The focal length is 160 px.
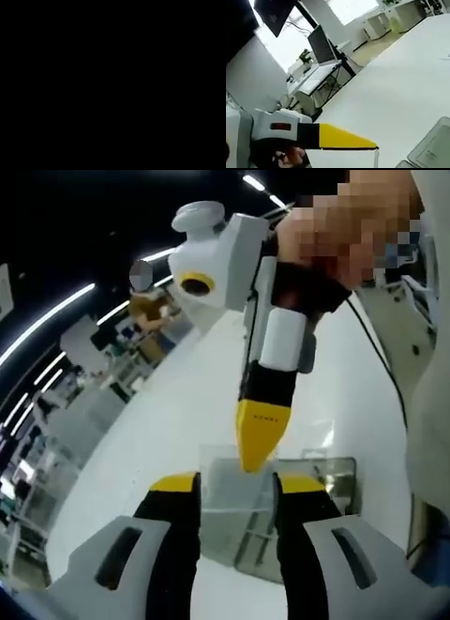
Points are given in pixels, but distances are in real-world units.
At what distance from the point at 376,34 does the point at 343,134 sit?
475.7cm

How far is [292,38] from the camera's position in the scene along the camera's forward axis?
4.15 meters

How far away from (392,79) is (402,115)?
0.22 m

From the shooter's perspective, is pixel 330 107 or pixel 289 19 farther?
pixel 289 19

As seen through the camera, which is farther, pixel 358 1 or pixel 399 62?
pixel 358 1

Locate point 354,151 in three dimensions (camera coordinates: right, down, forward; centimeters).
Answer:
(4.1, 18.2, 40.3)

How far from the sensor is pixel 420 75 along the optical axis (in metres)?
0.49

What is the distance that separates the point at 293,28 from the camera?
413.2 cm

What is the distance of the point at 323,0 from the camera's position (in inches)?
172.02

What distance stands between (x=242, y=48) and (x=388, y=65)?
438.9 centimetres

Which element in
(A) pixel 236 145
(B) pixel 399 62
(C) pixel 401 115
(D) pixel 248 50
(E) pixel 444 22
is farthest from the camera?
(D) pixel 248 50

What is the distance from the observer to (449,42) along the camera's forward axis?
1.760 feet

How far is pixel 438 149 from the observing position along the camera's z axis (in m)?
0.22

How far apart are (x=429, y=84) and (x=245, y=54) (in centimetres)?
458.8

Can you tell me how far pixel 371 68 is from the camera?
0.82 meters

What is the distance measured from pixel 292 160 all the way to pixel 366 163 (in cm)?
23.3

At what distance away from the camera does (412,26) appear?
3626mm

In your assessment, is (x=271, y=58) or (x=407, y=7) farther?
(x=271, y=58)

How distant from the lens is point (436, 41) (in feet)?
2.00

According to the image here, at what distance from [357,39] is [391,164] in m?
4.77

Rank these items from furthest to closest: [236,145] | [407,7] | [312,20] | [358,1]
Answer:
1. [358,1]
2. [407,7]
3. [312,20]
4. [236,145]

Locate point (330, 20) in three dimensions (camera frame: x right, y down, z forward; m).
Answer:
(-0.275, -1.906, 4.507)

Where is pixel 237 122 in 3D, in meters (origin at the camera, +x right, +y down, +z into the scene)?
(-0.096, 0.030, 0.126)
